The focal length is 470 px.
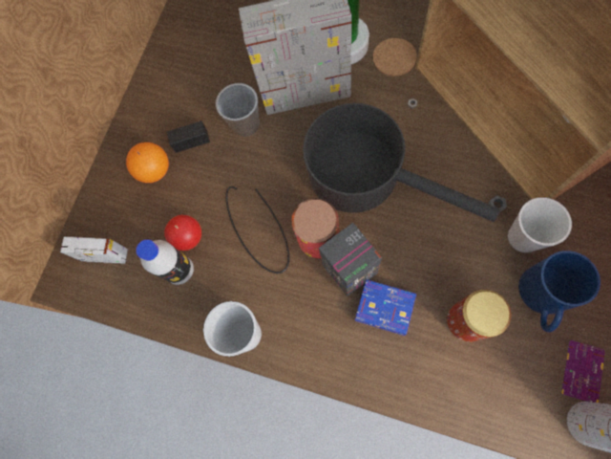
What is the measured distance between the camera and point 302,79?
33.06 inches

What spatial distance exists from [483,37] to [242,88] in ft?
1.60

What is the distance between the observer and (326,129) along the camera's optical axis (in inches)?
33.71

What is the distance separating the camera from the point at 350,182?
0.86m

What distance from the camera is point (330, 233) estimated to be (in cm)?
72.9

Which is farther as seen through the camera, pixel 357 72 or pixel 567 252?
pixel 357 72

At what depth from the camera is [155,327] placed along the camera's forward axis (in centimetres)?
82.0

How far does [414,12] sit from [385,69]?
0.15m

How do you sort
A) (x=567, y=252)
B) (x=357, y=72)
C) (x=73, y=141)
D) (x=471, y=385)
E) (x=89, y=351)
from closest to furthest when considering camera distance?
1. (x=567, y=252)
2. (x=471, y=385)
3. (x=73, y=141)
4. (x=357, y=72)
5. (x=89, y=351)

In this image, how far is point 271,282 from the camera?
82.6 centimetres

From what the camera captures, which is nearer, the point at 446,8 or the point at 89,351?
the point at 446,8

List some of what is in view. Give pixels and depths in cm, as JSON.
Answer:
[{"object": "coaster", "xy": [394, 56], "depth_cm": 93.5}, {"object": "card", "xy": [583, 372], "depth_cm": 74.0}, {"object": "pot", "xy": [368, 162], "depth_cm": 87.3}, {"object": "box", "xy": [299, 51], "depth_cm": 76.6}]

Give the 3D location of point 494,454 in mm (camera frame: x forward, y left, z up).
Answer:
(1326, -533, -635)

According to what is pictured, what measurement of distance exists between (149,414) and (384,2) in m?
1.30

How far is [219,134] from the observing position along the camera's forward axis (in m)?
0.92

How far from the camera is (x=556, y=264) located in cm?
76.5

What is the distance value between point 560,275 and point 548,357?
0.14 meters

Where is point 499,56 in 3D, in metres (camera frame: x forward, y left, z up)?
(0.912, -0.378, 0.335)
